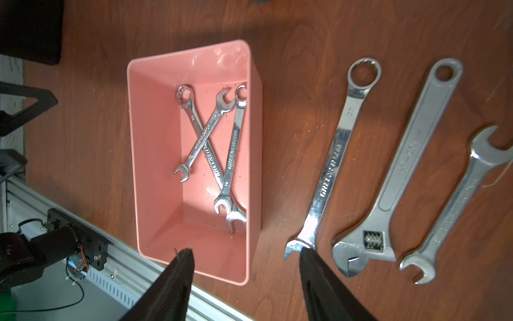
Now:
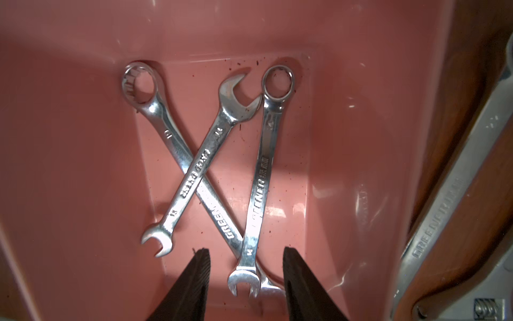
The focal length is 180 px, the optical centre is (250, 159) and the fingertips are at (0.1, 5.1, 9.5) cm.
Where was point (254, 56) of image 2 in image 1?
[234, 82]
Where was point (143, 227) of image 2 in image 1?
[175, 166]
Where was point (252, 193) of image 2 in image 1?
[229, 150]
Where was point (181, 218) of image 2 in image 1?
[194, 163]
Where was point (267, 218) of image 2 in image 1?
[237, 167]
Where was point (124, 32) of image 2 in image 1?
[180, 73]
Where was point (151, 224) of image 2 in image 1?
[179, 164]
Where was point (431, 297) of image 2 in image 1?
[341, 233]
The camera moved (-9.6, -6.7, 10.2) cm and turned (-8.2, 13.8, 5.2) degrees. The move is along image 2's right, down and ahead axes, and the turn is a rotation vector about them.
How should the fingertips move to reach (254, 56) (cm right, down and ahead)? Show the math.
Same point in image 1: (234, 82)
Lens distortion: small
Without the rotation = (234, 82) rotated by (8.2, -13.8, -5.2) degrees = (176, 47)
Parallax in x = 176 - 254 = -78 px
Pixels from centre = 176 - 250 = -74 px
Depth = (focal length * move right - pixels from centre * move ahead) / parallax = (180 * (-9.6) - (-74) * 10.2) / (-78) = (-1728 - (-754.8)) / (-78) = -973.2 / (-78) = 12.5 cm
Right of the camera ~ 0.3 cm
Down from the camera ~ -6.6 cm
From the fingertips = (right, down, depth) - fingertips = (0.3, -6.6, 12.5) - (0.1, 5.1, 9.5) = (0.2, -11.7, 3.0) cm
Between the fingers? no
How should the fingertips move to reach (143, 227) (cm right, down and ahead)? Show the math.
Same point in image 1: (175, 166)
Lens distortion: small
Without the rotation = (175, 166) rotated by (8.2, -13.8, -5.2) degrees = (117, 149)
Parallax in y = 149 - 227 = -78 px
Pixels from centre = 149 - 159 = -10 px
Depth = (focal length * move down - pixels from centre * move ahead) / parallax = (180 * (-6.7) - (-10) * 10.2) / (-78) = (-1206 - (-102)) / (-78) = -1104 / (-78) = 14.2 cm
Right of the camera ~ -8.4 cm
Down from the camera ~ 5.0 cm
From the fingertips = (right, down, depth) - fingertips = (-8.4, 5.0, 14.2) - (0.1, 5.1, 9.5) = (-8.5, -0.1, 4.7) cm
Between the fingers? no
